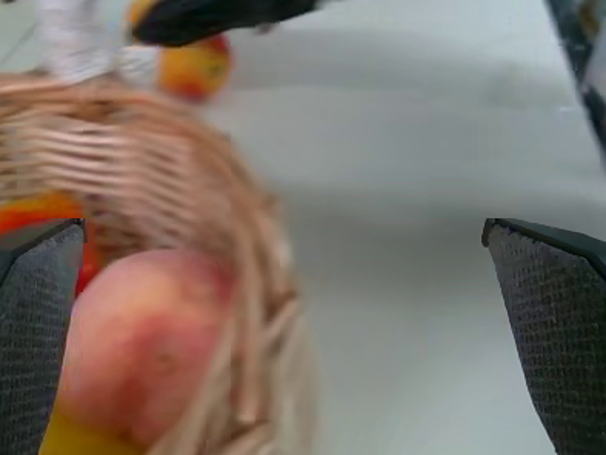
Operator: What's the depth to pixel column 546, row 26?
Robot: Roughly 0.489 m
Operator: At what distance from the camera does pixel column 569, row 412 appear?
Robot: Roughly 0.086 m
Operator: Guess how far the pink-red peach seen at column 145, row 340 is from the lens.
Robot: Roughly 0.173 m
